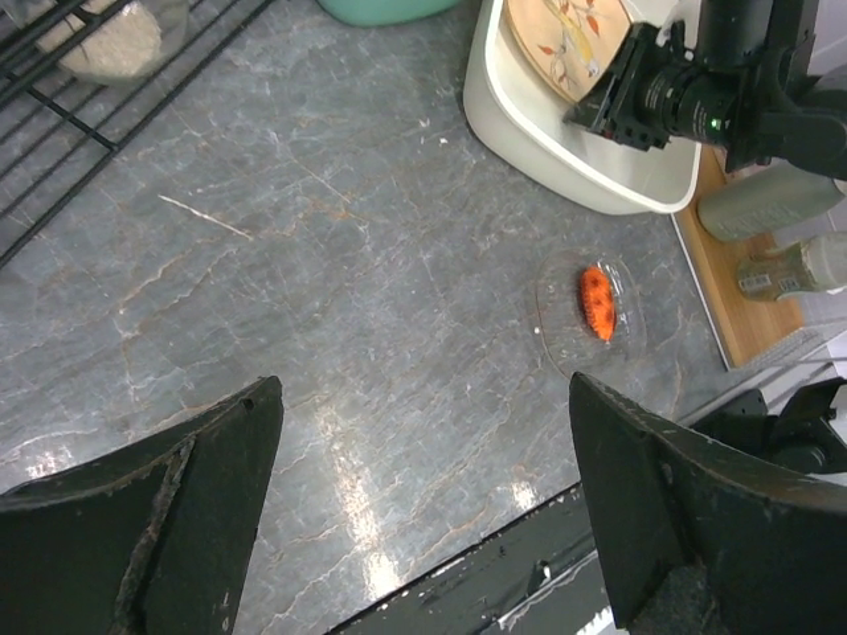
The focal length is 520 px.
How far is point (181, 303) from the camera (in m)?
0.361
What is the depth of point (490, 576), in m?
0.433
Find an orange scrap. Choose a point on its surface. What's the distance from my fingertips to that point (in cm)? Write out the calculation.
Where the fingertips would meet: pixel (423, 386), depth: about 14.9 cm
Orange scrap: pixel (596, 287), depth: about 52.7 cm
Forward = object depth - fingertip depth = 52.7 - 14.9 = 37.8 cm
Right of the fingertips: about 17.0 cm
Down from the fingertips: about -5.1 cm
Total distance = sqrt(forward^2 + right^2 + down^2) = sqrt(37.8^2 + 17.0^2 + (-5.1)^2) = 41.8 cm
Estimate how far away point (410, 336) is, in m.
0.441
